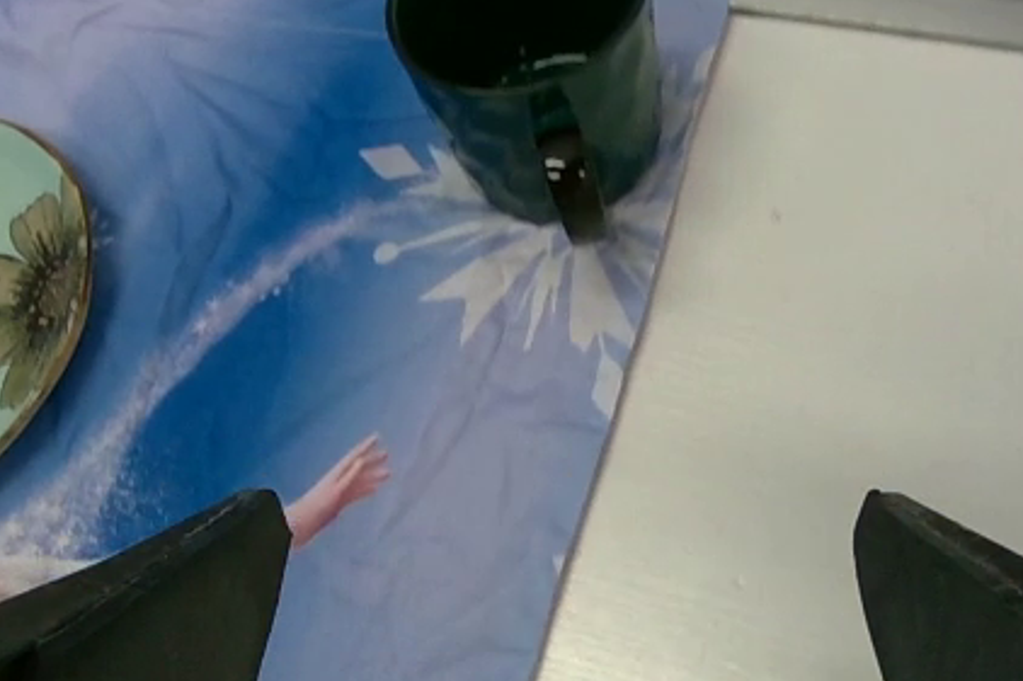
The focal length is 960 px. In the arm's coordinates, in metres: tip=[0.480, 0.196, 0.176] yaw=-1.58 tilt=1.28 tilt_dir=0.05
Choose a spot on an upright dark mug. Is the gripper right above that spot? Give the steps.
Upright dark mug: at (524, 30)
Where the gripper would land: (663, 662)
Error right in the picture ≈ -0.041 m
Error up in the picture ≈ 0.231 m
Picture right, in the arm's axes = (cos(yaw), sin(yaw)) = (cos(-1.58), sin(-1.58)) = (-0.009, -1.000)
Picture up, in the arm's axes = (-sin(yaw), cos(yaw)) = (1.000, -0.009)
Move = error right × picture right + error up × picture up = -0.041 × (-0.009, -1.000) + 0.231 × (1.000, -0.009) = (0.231, 0.039) m
Goal = tip + move = (0.480, 0.196) + (0.231, 0.039) = (0.711, 0.235) m
Distance to move = √(0.231² + 0.039²) = 0.234 m
Lined up (within 0.02 m)? 0.234 ≥ 0.02, so no
